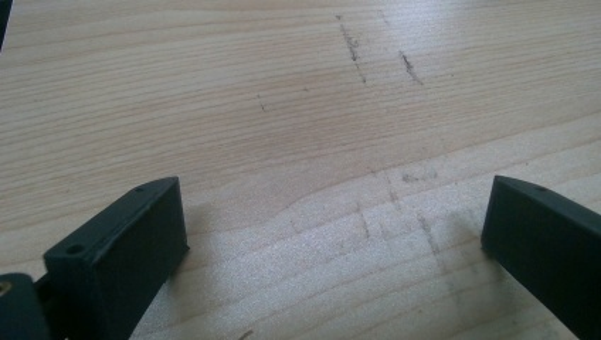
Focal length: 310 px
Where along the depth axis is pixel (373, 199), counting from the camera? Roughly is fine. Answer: About 4 inches.
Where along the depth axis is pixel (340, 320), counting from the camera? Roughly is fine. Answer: About 3 inches.
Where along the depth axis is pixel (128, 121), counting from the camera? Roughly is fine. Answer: About 5 inches.
